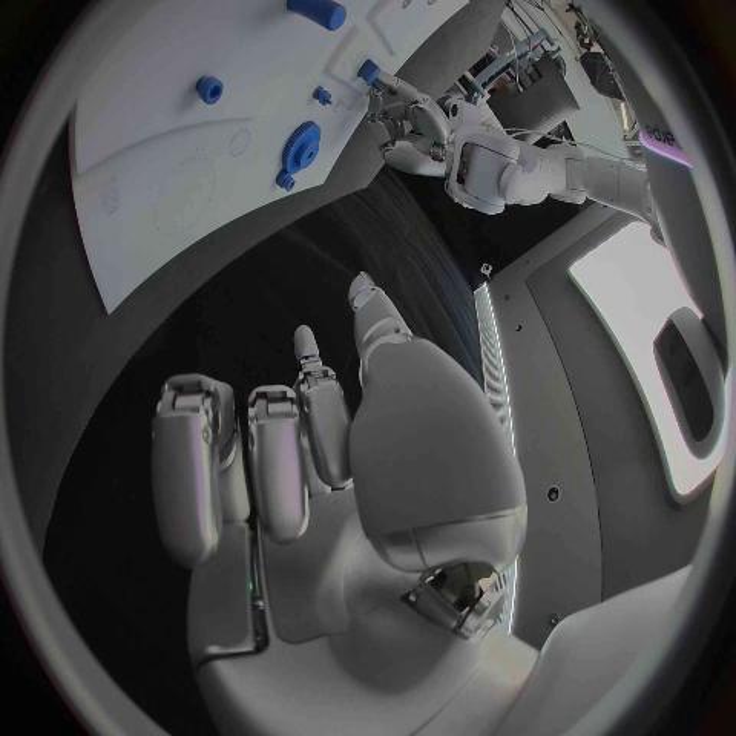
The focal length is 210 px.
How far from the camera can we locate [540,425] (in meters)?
1.320

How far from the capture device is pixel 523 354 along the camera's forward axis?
1.713 meters

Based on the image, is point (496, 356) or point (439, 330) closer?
point (439, 330)

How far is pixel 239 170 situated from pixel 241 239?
0.125 metres

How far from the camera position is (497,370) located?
1.898 m

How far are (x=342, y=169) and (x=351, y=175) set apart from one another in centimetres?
9.9

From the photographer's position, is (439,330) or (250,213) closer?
(250,213)

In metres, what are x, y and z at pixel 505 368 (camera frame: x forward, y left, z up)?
(1.834, -1.478, -0.016)

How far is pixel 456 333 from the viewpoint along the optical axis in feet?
5.423

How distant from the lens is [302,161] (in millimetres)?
206

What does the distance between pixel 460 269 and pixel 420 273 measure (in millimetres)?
1499

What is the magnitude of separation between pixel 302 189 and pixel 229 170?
0.196 meters

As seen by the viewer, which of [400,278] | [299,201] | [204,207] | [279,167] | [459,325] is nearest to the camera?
[204,207]

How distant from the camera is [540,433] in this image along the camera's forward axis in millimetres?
1285

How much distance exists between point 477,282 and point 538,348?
1318mm

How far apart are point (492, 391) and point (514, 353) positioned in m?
0.412

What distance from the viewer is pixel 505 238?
2.104m

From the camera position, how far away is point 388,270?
1096mm

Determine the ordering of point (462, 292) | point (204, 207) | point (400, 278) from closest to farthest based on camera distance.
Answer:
point (204, 207) → point (400, 278) → point (462, 292)

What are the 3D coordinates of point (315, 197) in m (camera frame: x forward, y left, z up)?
(0.395, 0.104, 0.303)

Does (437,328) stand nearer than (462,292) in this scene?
Yes

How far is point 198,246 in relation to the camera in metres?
0.182

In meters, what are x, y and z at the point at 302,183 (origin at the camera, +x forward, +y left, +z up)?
(0.291, 0.100, 0.250)
